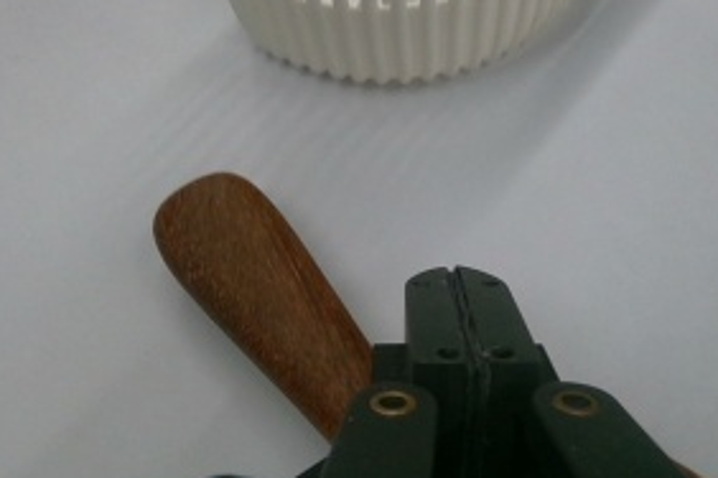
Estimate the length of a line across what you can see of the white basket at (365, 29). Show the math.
Physical span ≈ 9.3 cm
Edge pixels: (245, 30), (538, 30)
Apparent span = 538 - 245 = 293 px
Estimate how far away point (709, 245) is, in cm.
14.3
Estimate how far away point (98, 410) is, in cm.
13.5
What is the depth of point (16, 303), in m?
0.151
